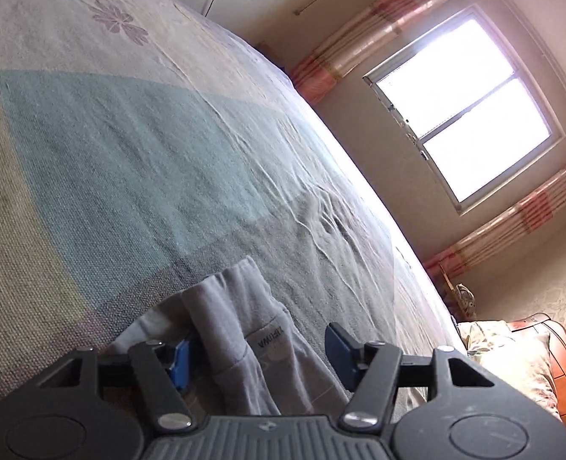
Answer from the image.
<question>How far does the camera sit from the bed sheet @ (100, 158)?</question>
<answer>~16.5 centimetres</answer>
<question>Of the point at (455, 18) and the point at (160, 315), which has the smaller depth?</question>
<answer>The point at (160, 315)</answer>
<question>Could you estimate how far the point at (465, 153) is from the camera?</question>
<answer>~237.2 centimetres</answer>
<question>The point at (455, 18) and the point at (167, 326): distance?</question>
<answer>~311.1 centimetres</answer>
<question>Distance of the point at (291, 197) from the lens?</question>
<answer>~38.3 centimetres</answer>
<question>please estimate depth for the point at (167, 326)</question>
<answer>~13.5 centimetres</answer>
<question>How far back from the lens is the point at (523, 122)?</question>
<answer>~210.7 centimetres</answer>
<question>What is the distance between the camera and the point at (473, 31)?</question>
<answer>~204.7 centimetres</answer>
